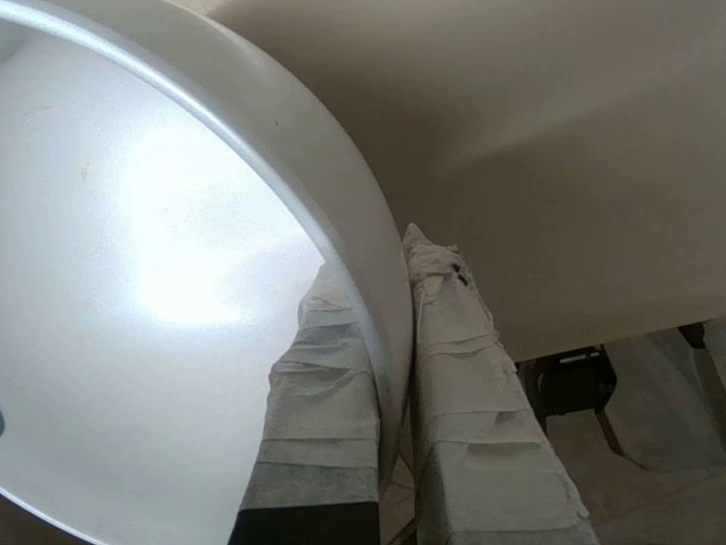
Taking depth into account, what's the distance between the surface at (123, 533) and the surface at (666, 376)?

About 94.1 centimetres.

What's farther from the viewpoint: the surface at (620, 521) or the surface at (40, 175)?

The surface at (620, 521) is more distant.

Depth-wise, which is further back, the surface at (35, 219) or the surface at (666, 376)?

The surface at (666, 376) lies farther out.

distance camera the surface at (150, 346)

That's 21.0 centimetres.

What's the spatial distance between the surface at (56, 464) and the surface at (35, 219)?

That's roughly 7.9 centimetres.

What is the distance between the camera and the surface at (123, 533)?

Approximately 18.7 centimetres.

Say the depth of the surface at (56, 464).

The camera is 19.7 centimetres from the surface at (56, 464).

